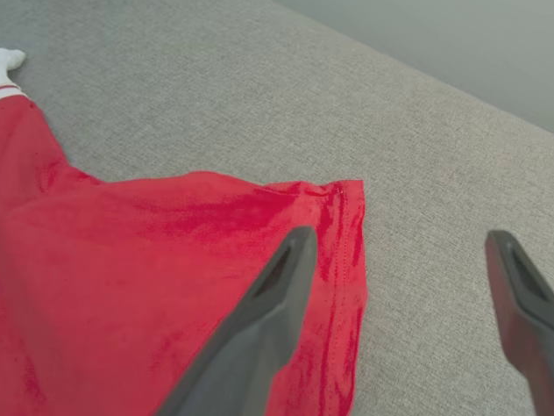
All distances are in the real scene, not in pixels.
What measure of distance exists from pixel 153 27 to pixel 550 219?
36.2cm

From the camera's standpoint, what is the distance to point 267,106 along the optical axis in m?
0.341

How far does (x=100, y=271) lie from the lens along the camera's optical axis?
0.244 m

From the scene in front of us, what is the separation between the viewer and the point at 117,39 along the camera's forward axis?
1.252 feet

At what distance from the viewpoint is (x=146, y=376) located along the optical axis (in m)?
0.214

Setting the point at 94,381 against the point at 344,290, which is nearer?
the point at 94,381

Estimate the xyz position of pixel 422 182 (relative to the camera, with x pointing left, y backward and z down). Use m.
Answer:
(-0.104, -0.300, -0.018)

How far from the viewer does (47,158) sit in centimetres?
29.6

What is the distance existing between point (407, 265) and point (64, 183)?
209 millimetres

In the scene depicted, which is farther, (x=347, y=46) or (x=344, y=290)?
(x=347, y=46)

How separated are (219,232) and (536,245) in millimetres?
211

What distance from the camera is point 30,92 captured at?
345 mm

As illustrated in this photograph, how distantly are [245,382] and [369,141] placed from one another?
0.272 metres

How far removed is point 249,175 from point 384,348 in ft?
0.467

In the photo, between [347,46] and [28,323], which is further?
[347,46]

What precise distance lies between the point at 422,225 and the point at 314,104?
0.437 feet

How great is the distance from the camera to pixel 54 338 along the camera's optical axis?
227mm

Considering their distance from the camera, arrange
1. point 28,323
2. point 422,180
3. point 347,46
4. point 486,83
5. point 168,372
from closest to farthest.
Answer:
point 168,372 < point 28,323 < point 422,180 < point 347,46 < point 486,83

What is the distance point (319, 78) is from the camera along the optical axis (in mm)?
368

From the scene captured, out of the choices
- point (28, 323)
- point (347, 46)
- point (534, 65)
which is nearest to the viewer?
point (28, 323)

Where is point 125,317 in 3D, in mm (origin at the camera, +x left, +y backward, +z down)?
(70, -229, 52)

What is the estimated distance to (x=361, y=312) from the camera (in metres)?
0.241

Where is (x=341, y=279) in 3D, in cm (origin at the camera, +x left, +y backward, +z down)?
(-3.7, -24.7, 4.1)
